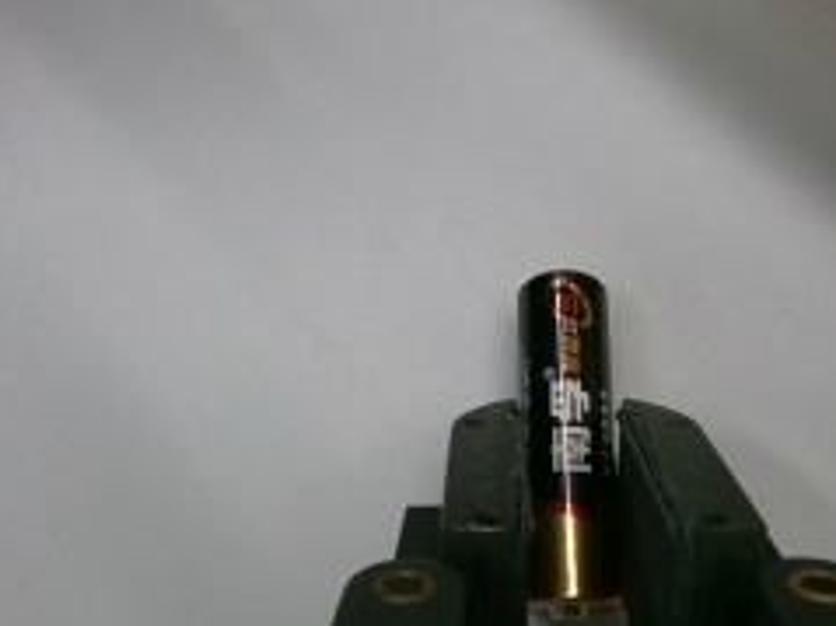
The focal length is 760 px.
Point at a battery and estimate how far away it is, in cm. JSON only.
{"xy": [561, 299], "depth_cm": 9.9}
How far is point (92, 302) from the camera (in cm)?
13.1
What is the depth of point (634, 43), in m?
0.147
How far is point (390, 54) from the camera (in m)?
0.149
